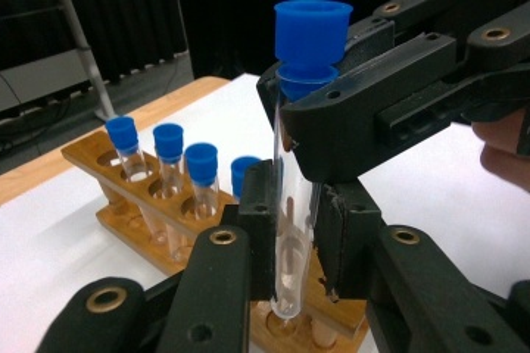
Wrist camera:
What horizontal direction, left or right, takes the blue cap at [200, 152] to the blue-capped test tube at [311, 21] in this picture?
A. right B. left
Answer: A
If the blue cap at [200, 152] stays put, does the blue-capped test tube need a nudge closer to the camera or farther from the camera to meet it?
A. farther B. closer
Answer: A
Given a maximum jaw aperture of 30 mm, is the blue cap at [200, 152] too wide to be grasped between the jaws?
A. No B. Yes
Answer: A
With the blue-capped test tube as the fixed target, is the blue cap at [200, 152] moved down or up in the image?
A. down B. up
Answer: B
